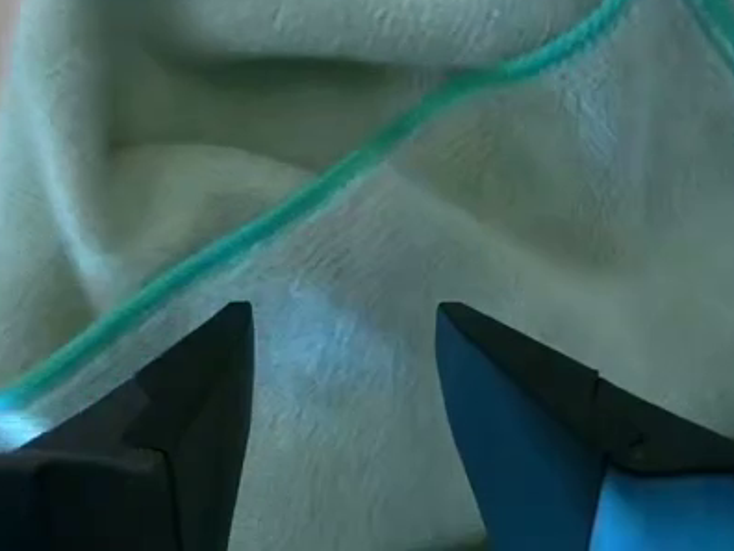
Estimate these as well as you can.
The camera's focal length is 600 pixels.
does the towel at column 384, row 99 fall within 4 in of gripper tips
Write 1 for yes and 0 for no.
1
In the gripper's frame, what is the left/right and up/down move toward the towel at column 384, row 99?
0.4 in right; 1.4 in up
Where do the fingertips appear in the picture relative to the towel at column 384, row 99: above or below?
below
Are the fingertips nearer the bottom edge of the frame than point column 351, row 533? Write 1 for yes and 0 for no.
0
